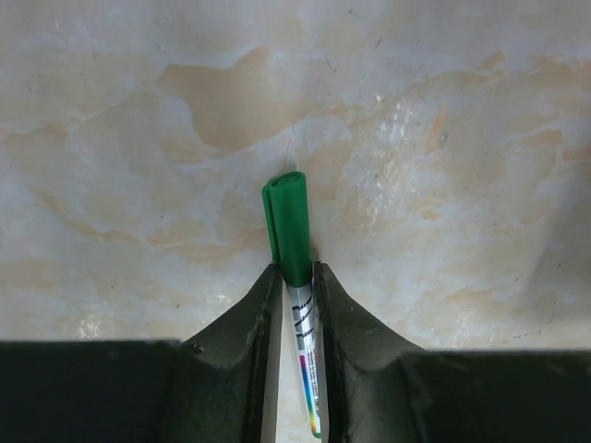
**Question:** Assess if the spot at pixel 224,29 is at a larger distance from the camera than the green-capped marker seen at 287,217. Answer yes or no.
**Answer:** no

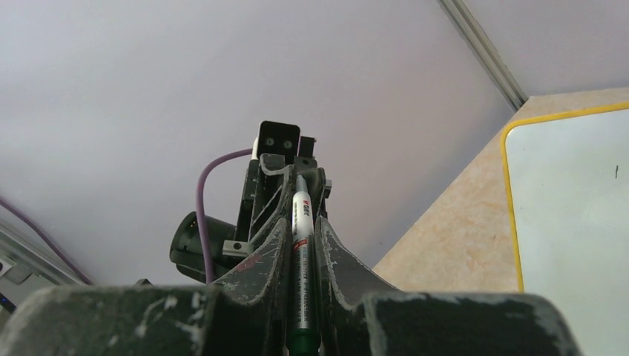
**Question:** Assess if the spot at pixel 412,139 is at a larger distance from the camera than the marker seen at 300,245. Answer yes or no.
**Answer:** yes

